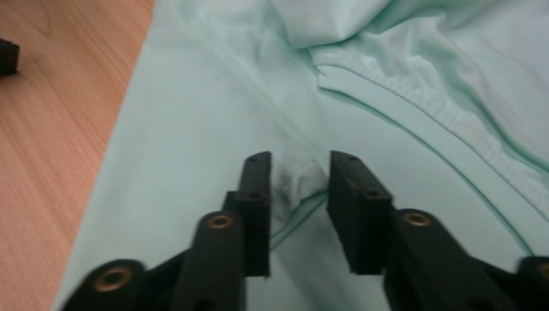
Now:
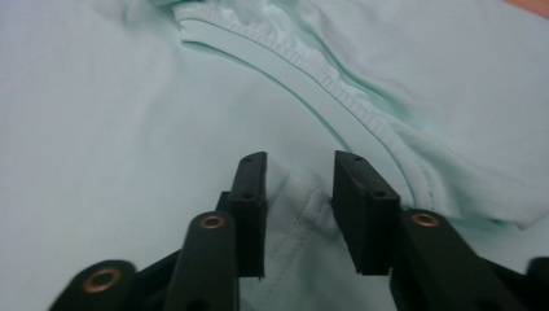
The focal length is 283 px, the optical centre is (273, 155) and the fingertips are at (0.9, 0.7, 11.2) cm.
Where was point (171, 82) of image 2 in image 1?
[310, 133]
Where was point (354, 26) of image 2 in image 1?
[514, 89]
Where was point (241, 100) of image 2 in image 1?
[388, 163]
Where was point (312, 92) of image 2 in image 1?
[471, 164]
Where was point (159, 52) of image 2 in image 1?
[295, 97]
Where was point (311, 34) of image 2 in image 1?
[466, 95]
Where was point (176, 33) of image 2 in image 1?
[313, 78]
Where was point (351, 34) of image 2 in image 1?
[512, 98]
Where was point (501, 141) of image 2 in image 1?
out of view
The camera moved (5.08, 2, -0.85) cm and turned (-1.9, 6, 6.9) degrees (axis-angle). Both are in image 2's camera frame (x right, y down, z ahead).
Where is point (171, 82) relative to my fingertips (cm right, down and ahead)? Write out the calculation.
In image 1: (310, 133)
Lens distortion: small
Corrected for the turn = (310, 133) rotated by (1.9, -6, -6.9) degrees = (277, 121)
Parallax in x = 277 - 171 = 106 px
Pixels from centre = 277 - 273 = 4 px
Depth = (focal length × move right - pixels from centre × move ahead) / parallax = (283 × 5.08 - 4 × (-0.85)) / 106 = (1437.64 - (-3.4)) / 106 = 1441.04 / 106 = 13.6 cm
Right of the camera = (x - centre x) × depth / focal length = (171 - 273) × 13.6 / 283 = -4.9 cm
Down from the camera = (y - centre y) × depth / focal length = (82 - 155) × 13.6 / 283 = -3.5 cm
Offset = (right, down, depth) - fingertips = (-4.9, -3.5, 13.6) - (0.9, 0.7, 11.2) = (-5.8, -4.2, 2.4) cm
Between the fingers? no
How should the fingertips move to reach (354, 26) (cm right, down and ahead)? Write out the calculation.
In image 1: (514, 89)
Lens distortion: small
Corrected for the turn = (514, 89) rotated by (1.9, -6, -6.9) degrees = (460, 60)
Parallax in x = 460 - 354 = 106 px
Pixels from centre = 460 - 273 = 187 px
Depth = (focal length × move right - pixels from centre × move ahead) / parallax = (283 × 5.08 - 187 × (-0.85)) / 106 = (1437.64 - (-158.95)) / 106 = 1596.59 / 106 = 15.1 cm
Right of the camera = (x - centre x) × depth / focal length = (354 - 273) × 15.1 / 283 = 4.3 cm
Down from the camera = (y - centre y) × depth / focal length = (26 - 155) × 15.1 / 283 = -6.9 cm
Offset = (right, down, depth) - fingertips = (4.3, -6.9, 15.1) - (0.9, 0.7, 11.2) = (3.4, -7.6, 3.9) cm
Between the fingers? no
